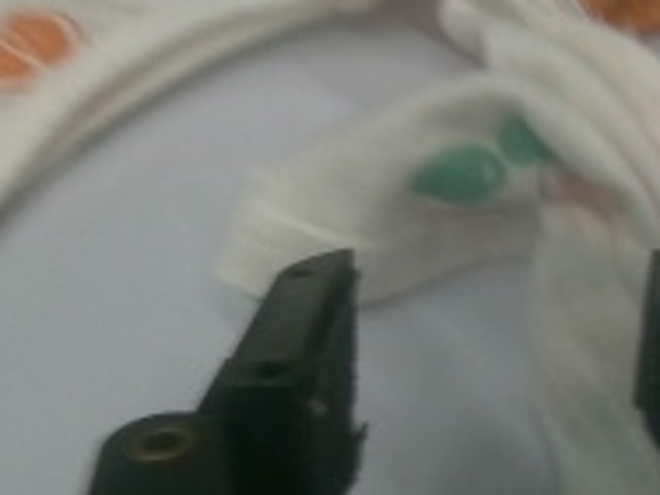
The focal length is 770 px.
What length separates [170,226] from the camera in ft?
0.547

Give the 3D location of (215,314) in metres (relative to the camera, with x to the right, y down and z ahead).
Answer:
(-0.022, 0.013, 0.151)

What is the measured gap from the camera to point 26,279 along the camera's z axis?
0.166 meters

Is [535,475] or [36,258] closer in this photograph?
[535,475]

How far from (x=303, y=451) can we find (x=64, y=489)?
0.082m

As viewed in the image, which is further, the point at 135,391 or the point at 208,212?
the point at 208,212

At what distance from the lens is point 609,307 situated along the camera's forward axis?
118 millimetres

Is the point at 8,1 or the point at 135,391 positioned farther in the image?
the point at 8,1

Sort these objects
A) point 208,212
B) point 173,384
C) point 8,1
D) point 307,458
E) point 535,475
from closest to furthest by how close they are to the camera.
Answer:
1. point 307,458
2. point 535,475
3. point 173,384
4. point 208,212
5. point 8,1

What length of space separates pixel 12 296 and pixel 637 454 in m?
0.125

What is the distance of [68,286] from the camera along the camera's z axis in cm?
16.3

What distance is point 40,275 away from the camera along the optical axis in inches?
6.51

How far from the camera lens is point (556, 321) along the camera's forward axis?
0.121 meters

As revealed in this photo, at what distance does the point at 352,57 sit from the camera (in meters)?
0.186

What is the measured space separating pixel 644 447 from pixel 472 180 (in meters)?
0.056

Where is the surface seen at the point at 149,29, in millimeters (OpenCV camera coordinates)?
(-41, -51, 186)

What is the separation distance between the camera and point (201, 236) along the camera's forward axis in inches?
6.44

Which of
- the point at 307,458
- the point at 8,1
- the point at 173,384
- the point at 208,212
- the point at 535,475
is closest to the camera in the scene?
the point at 307,458

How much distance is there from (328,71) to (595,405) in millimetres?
107

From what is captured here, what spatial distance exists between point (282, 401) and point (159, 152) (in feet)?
0.386

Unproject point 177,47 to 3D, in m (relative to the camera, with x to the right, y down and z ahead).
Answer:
(-0.035, -0.047, 0.187)

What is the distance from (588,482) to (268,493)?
2.40 inches

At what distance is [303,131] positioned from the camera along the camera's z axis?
0.575 ft
